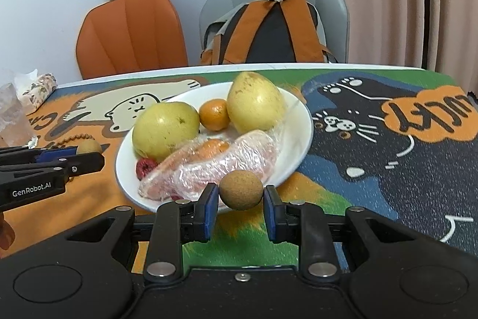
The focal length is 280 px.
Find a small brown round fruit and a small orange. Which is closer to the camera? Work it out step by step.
Small brown round fruit: at (241, 187), depth: about 14.1 cm
Small orange: at (215, 119), depth: about 31.2 cm
Comparison: 14.1 < 31.2
Closer to the camera: small brown round fruit
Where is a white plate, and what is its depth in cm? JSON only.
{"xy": [297, 134], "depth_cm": 26.0}
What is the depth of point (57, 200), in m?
0.284
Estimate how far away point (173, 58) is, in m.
1.054
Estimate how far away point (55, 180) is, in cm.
16.3
